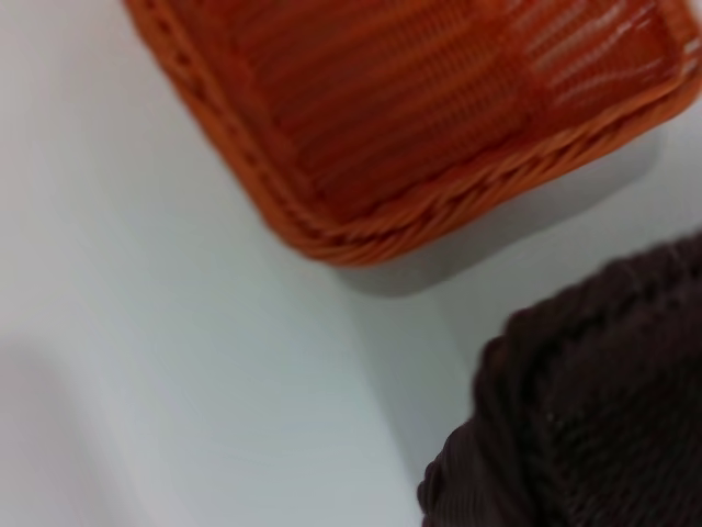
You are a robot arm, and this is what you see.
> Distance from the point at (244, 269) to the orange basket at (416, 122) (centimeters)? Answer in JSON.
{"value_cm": 11.4}
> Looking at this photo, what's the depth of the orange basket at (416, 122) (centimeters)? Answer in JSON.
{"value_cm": 33.6}
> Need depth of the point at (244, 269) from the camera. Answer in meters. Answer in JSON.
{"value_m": 0.317}
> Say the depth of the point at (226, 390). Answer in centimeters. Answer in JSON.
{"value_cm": 30.3}
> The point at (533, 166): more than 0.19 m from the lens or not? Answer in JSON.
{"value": true}
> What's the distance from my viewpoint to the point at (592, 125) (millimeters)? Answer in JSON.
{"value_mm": 260}
